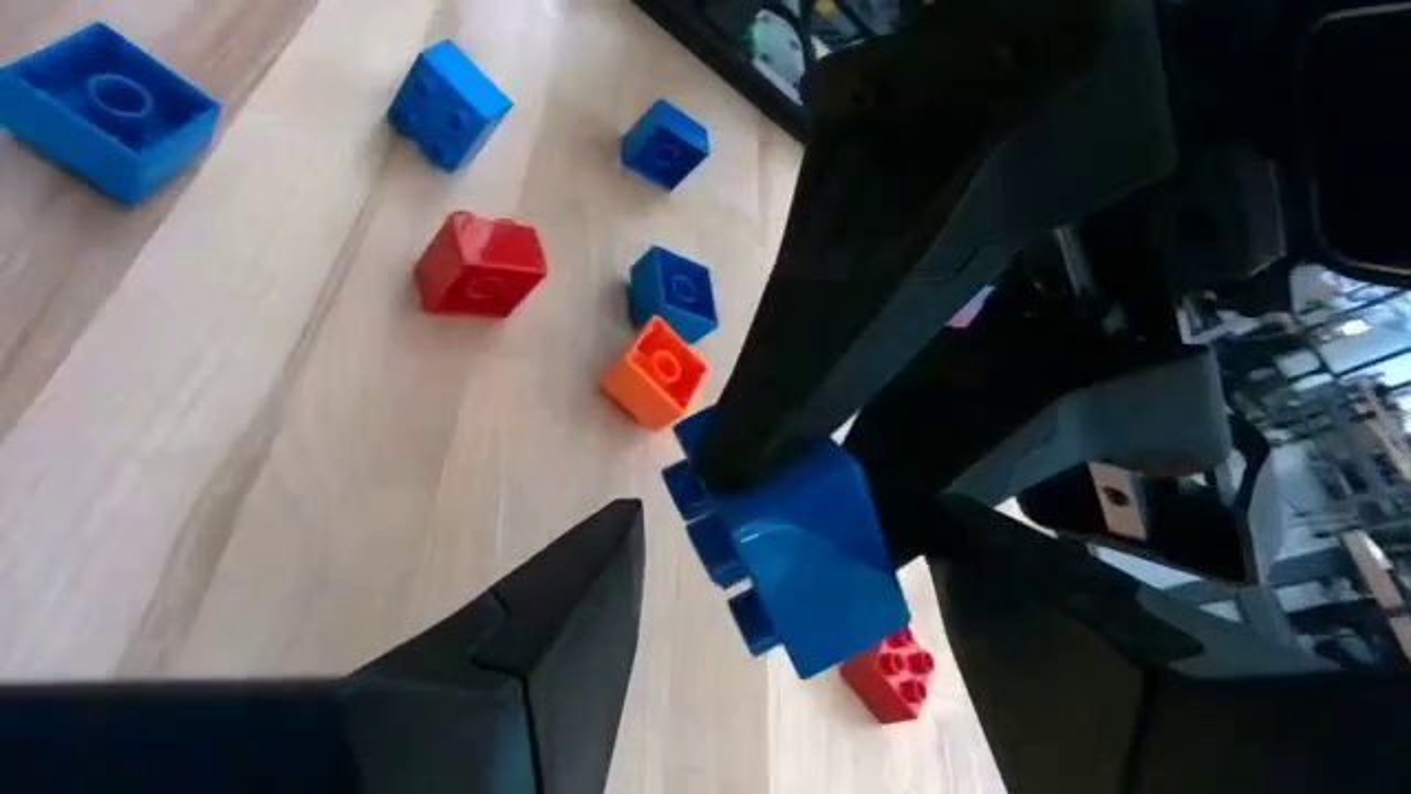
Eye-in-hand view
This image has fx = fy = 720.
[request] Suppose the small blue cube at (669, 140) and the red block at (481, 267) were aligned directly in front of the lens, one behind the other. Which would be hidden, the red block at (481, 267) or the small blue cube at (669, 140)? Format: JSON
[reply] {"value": "the small blue cube"}
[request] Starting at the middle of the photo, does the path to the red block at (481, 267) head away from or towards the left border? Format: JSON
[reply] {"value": "towards"}
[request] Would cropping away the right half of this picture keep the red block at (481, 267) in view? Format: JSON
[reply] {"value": "yes"}
